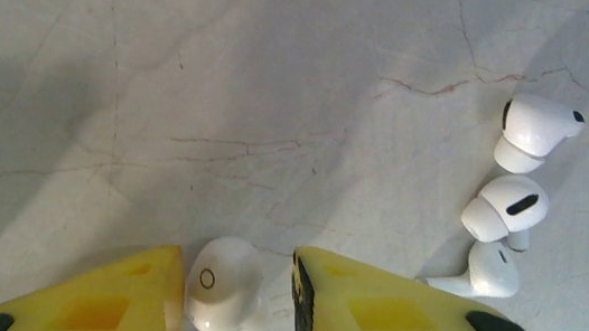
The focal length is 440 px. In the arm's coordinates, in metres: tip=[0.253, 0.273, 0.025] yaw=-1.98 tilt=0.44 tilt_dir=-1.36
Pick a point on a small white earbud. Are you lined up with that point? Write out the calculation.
Small white earbud: pixel (226, 303)
Spot straight below the gripper: (237, 266)
Error right in the image ≈ -0.004 m
Error up in the image ≈ -0.006 m
Image right, in the arm's axes = (cos(yaw), sin(yaw)) = (cos(-1.98), sin(-1.98)) = (-0.398, -0.917)
Image up, in the arm's axes = (-sin(yaw), cos(yaw)) = (0.917, -0.398)
Move = error right × image right + error up × image up = -0.004 × (-0.398, -0.917) + (-0.006) × (0.917, -0.398) = (-0.004, 0.006) m
New position = tip + move = (0.253, 0.273) + (-0.004, 0.006) = (0.249, 0.279) m
Length of the move = √((-0.004)² + 0.006²) = 0.007 m
Lined up (within 0.02 m)? 0.007 < 0.02, so yes
